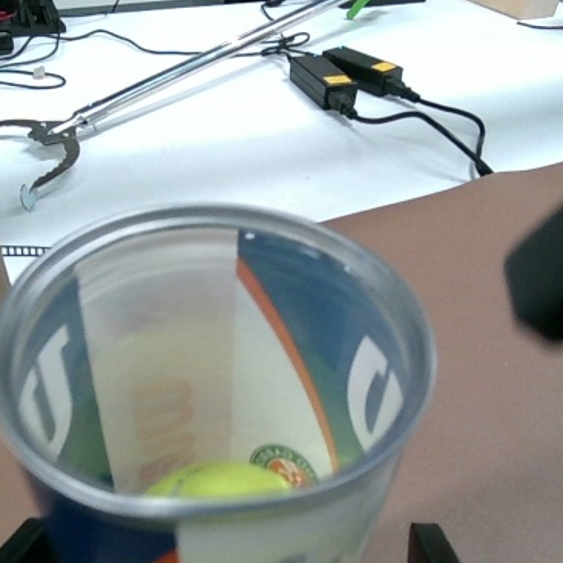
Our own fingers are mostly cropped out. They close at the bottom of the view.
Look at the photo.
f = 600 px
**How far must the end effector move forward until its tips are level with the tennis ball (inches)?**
0.5 in

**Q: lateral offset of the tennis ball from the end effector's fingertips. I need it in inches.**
left: 0.2 in

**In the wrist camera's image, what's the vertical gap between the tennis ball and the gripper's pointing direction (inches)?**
up: 0.7 in

